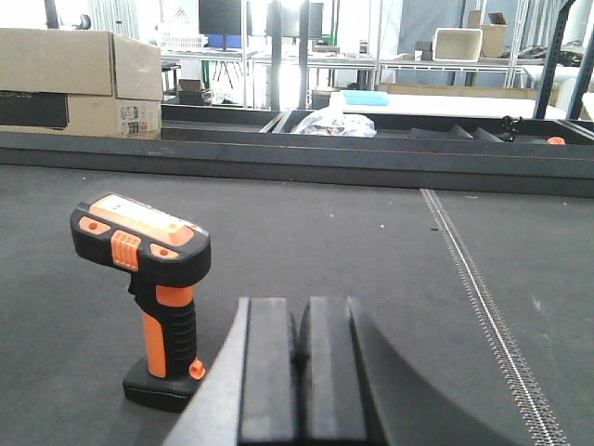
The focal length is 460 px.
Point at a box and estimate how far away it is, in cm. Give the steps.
Location: (69, 83)
Edges: (79, 134), (82, 30)
Span in pixels = √((82 − 79)² + (134 − 30)²) = 104 px
Physical span ≈ 21.2 cm
Depth = focal length × physical span ÷ span in pixels = 460 × 21.2 ÷ 104 = 93.8 cm
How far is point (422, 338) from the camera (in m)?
0.506
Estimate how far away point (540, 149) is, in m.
1.122
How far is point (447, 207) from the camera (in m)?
0.861
